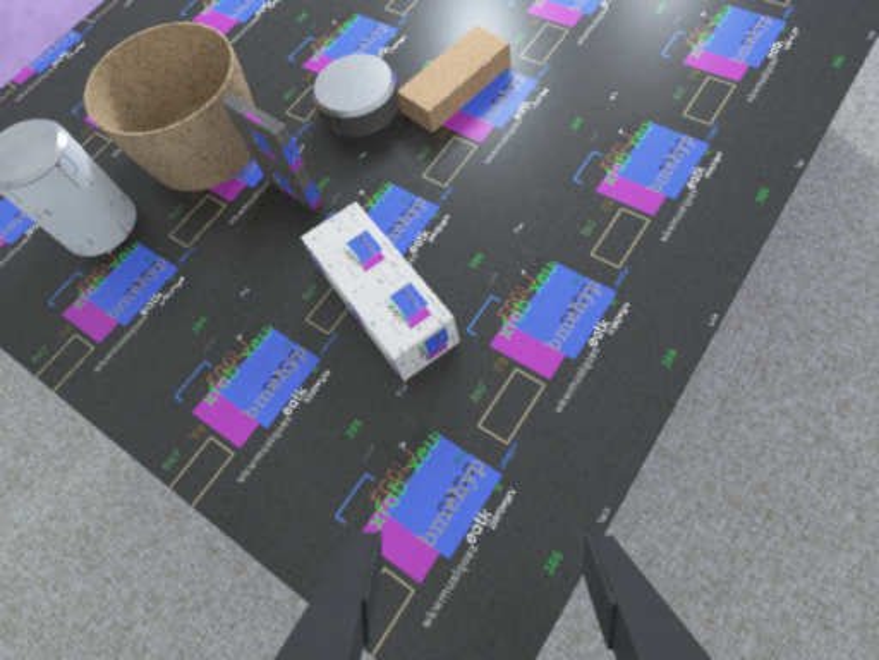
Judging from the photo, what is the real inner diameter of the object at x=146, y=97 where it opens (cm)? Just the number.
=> 14
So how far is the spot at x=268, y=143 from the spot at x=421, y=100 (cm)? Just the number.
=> 16
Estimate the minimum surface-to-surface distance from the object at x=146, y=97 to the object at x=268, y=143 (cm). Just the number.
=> 2
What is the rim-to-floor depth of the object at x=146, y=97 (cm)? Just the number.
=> 9
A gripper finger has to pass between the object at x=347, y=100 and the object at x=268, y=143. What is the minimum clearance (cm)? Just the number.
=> 7
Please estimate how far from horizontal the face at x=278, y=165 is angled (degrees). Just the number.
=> 90
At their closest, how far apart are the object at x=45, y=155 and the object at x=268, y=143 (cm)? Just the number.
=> 13
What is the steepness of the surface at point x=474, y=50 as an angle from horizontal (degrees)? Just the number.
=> 0
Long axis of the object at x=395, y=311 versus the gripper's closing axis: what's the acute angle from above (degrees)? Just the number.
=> 54
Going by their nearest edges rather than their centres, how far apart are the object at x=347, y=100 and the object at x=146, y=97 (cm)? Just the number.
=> 6
